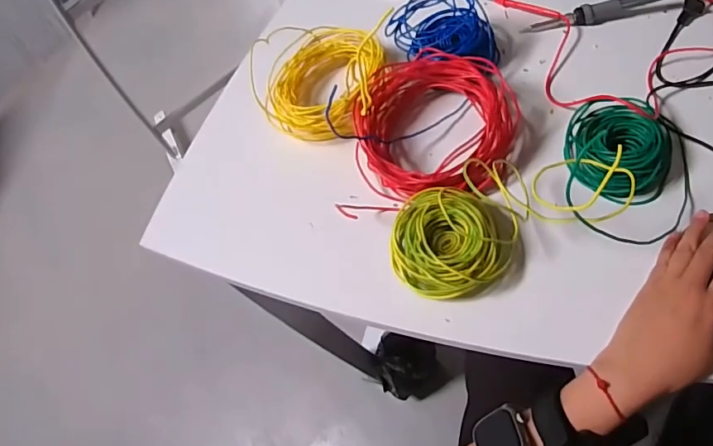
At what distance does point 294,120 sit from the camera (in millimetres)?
514

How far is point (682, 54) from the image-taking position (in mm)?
424

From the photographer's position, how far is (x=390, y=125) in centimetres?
48.9

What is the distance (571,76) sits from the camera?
0.45 m

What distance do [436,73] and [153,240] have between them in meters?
0.34

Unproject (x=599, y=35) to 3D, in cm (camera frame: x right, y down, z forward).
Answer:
(25.6, -20.1, 47.0)

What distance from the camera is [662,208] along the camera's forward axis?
362mm

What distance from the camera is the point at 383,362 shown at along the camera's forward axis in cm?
94.0

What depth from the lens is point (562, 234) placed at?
0.39m

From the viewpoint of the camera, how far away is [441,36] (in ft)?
1.58

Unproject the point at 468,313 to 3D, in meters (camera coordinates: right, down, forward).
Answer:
(0.086, 0.072, 0.389)

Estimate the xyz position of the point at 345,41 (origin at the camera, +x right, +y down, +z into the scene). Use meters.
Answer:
(-0.017, -0.194, 0.528)

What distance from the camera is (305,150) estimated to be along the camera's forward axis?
20.32 inches
